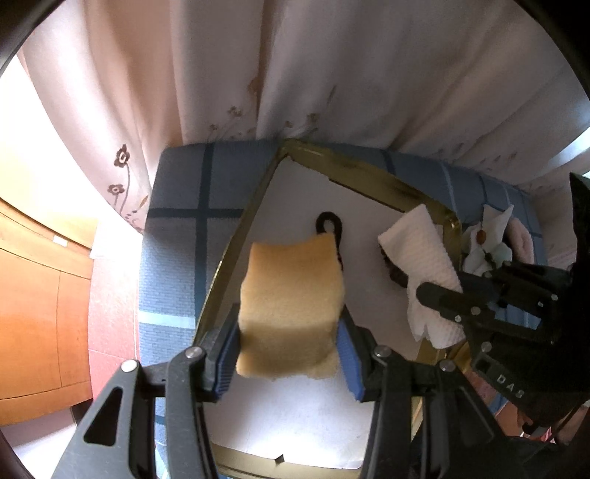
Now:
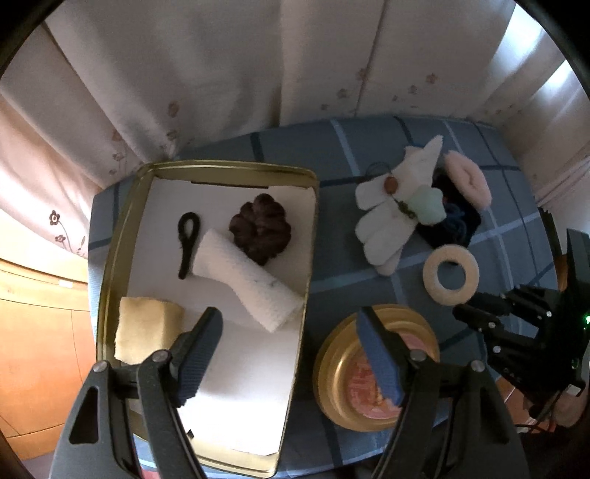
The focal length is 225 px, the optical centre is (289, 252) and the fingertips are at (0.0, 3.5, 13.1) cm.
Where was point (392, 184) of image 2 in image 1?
[482, 237]
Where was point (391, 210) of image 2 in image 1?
[480, 257]
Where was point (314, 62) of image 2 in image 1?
[463, 118]
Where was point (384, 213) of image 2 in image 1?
[476, 259]
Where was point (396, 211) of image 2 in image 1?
[483, 259]
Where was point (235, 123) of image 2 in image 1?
[367, 134]
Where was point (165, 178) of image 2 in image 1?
[297, 162]
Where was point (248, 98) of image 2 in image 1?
[389, 117]
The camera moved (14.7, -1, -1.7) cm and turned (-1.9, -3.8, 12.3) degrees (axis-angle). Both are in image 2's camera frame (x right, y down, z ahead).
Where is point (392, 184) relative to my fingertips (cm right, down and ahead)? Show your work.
In image 1: (482, 237)
Lens distortion: too large to triangulate
Depth by eye: about 21.5 cm
Right of the camera: about 11.0 cm
Down from the camera: about -7.2 cm
Offset = (right, down, depth) - fingertips = (11.0, -7.2, 21.5) - (0.0, 3.5, 13.1) = (11.0, -10.7, 8.4) cm
Is that point where the fingertips would close? no
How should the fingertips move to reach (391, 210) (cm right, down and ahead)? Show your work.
In image 1: (480, 257)
Lens distortion: too large to triangulate
Depth by eye: about 21.2 cm
Right of the camera: about 10.4 cm
Down from the camera: about -4.3 cm
Offset = (right, down, depth) - fingertips = (10.4, -4.3, 21.2) - (0.0, 3.5, 13.1) = (10.4, -7.8, 8.1) cm
Is that point where the fingertips would close? no
